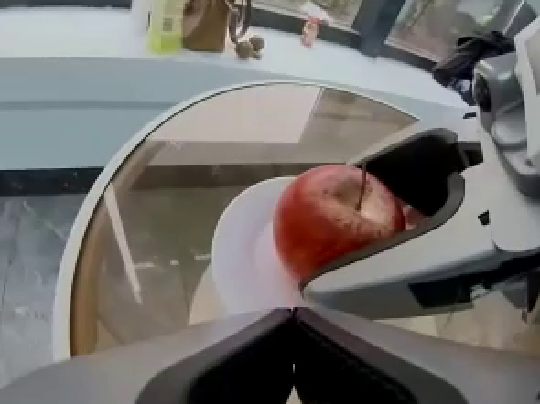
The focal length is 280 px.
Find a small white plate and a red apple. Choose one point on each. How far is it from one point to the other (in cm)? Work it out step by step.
Small white plate: at (249, 278), depth: about 18.0 cm
Red apple: at (323, 220), depth: about 13.8 cm
Difference in the image plane: about 6.5 cm
Depth difference = 18.0 - 13.8 = 4.2 cm
Distance = sqrt(difference in the image plane^2 + depth difference^2) = sqrt(6.5^2 + 4.2^2) = 7.7 cm
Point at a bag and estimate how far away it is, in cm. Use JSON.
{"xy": [216, 11], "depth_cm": 50.8}
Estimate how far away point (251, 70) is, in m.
0.588
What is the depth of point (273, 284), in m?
0.183
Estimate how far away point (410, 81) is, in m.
0.979
